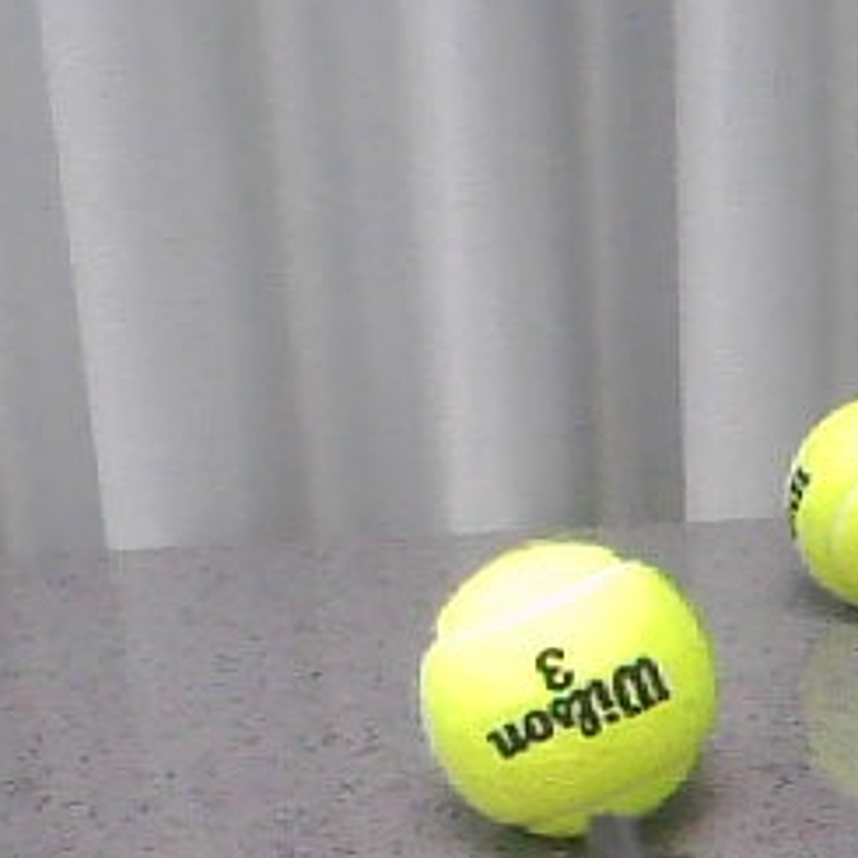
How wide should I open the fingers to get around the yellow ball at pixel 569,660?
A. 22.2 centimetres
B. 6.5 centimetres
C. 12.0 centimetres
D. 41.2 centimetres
B
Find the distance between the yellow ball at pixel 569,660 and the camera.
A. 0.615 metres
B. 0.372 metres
B
